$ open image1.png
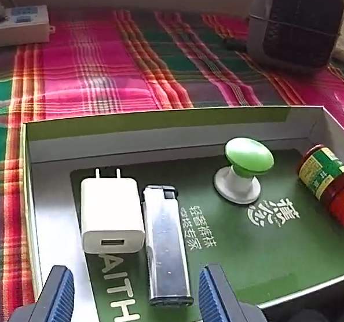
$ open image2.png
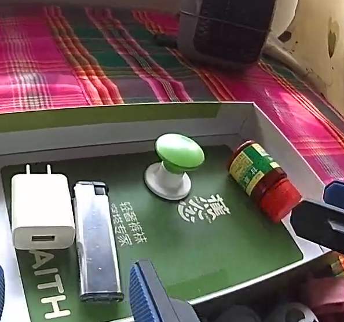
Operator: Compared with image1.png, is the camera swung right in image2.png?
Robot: yes
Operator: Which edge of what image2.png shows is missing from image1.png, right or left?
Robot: right
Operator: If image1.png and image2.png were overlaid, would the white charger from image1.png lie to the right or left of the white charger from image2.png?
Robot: right
